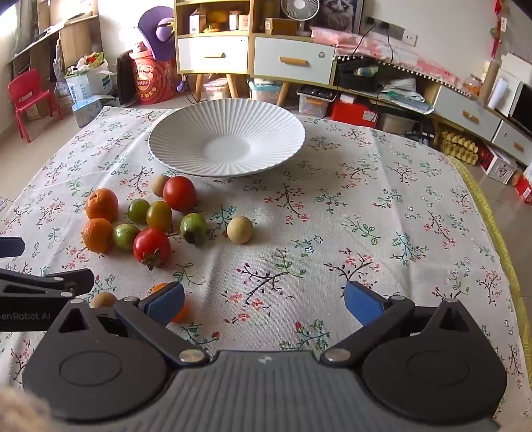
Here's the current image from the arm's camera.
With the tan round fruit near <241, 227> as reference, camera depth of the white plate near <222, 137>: farther.
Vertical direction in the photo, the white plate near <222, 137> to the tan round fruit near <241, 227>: down.
